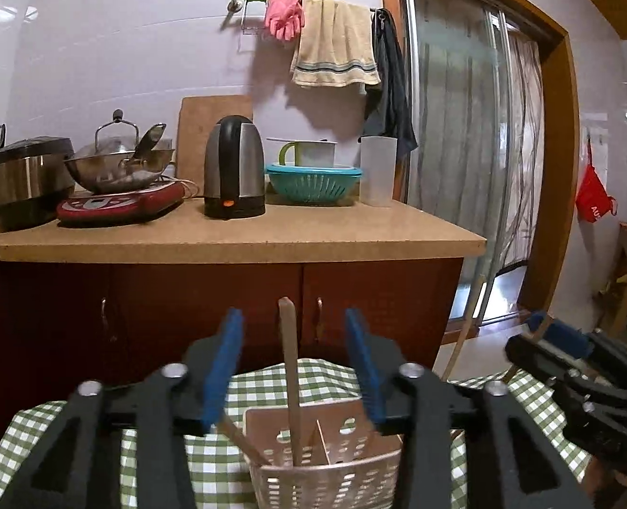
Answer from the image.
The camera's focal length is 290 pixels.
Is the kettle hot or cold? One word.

Unknown

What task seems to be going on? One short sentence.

The robot seems to be handling sticks or utensils in a plastic holder.

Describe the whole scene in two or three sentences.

This is a kitchen with a tan counter over dark red cabinets, holding a pot, an electric kettle and a turquoise basket. In front, black gripper fingers with blue tips are near a pale plastic holder on a green and white checkered cloth. Towels and a pink glove hang on the tiled wall, and a curtained glass door is on the right.

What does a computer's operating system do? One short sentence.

It manages the hardware and lets programs run.

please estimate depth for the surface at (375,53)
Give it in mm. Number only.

851

